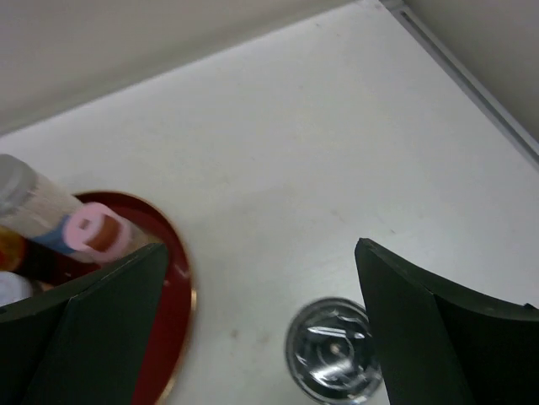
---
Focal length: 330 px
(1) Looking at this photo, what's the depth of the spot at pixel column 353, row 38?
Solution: 51.3cm
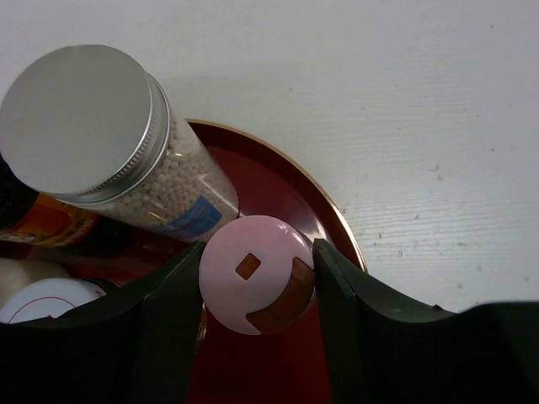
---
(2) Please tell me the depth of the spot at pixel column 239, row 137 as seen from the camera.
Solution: 24.7cm
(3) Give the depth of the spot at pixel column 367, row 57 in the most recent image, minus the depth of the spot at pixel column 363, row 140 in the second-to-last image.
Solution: -14.6cm
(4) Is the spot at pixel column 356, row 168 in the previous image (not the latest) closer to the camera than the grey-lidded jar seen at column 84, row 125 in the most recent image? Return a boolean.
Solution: false
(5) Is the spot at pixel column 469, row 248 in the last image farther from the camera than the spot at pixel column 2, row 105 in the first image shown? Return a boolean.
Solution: false
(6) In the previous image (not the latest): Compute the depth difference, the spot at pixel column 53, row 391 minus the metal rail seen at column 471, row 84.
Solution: -37.3cm
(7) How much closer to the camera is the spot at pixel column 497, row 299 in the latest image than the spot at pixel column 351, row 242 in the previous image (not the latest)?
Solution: 14.0cm
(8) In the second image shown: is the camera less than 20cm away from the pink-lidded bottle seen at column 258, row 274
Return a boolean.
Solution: true
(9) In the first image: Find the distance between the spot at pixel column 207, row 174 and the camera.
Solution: 43.7cm
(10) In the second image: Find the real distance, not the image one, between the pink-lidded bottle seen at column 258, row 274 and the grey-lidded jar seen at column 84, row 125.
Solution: 8.0cm
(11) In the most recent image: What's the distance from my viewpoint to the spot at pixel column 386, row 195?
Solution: 25.0cm
